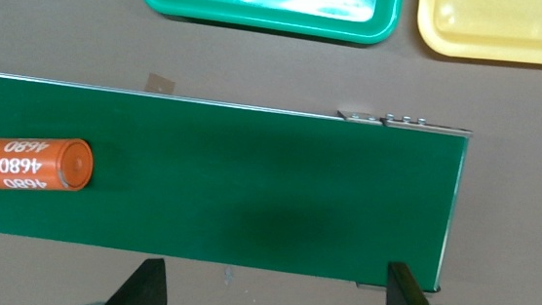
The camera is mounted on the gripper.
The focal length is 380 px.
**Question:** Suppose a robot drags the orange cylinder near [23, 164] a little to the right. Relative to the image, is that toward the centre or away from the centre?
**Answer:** Toward the centre

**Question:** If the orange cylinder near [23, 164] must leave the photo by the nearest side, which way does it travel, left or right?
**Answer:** Left

